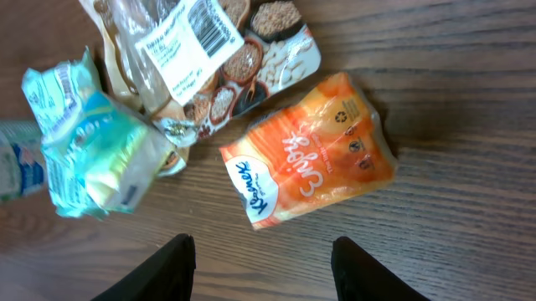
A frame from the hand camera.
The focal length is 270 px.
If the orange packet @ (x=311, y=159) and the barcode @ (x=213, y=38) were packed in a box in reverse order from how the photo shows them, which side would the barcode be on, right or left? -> Right.
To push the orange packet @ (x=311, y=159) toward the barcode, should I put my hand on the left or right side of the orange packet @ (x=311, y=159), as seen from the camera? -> Right.
